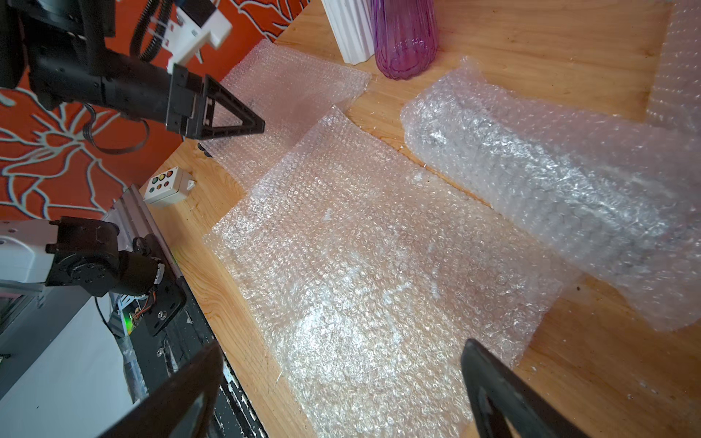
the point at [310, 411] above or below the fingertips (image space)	below
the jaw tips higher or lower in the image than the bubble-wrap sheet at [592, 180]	lower
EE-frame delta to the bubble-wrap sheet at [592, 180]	right: 0.182 m / up: 0.028 m / forward: 0.110 m
